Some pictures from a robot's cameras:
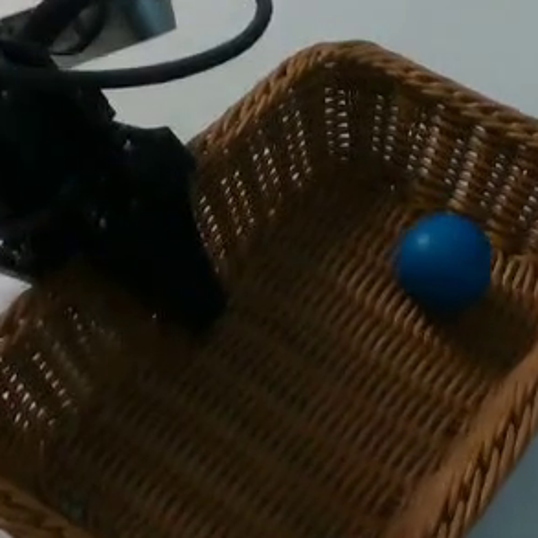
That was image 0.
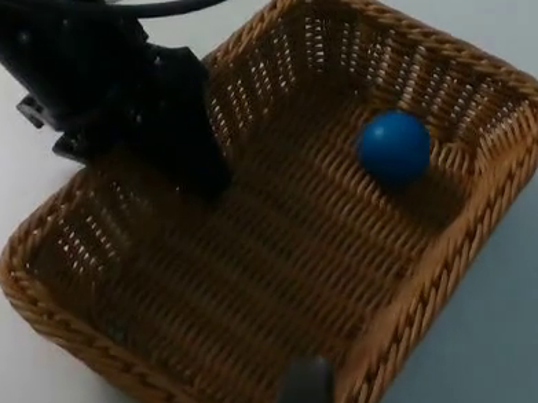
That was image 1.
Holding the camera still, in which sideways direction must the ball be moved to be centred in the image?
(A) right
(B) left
B
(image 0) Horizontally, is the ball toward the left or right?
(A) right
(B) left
A
